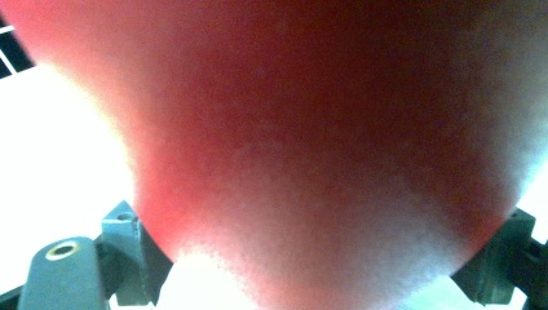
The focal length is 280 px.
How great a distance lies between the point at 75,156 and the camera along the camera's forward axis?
212 millimetres

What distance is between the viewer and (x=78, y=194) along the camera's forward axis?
185mm

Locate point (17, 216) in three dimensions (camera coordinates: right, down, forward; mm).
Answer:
(-159, 38, 174)

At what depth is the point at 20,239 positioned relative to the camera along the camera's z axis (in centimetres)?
16.1

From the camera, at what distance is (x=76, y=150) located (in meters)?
0.218

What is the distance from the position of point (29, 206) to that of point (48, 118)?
0.110 metres

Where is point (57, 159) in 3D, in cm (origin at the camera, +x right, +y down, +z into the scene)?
(-16.4, 0.4, 21.2)

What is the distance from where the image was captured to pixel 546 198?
6.53 inches

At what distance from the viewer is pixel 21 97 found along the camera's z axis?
28.3 centimetres

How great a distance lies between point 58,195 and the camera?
0.185 m

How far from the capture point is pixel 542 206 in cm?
16.3

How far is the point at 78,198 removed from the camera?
0.183 meters

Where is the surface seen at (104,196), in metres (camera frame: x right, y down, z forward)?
(-0.110, 0.028, 0.182)
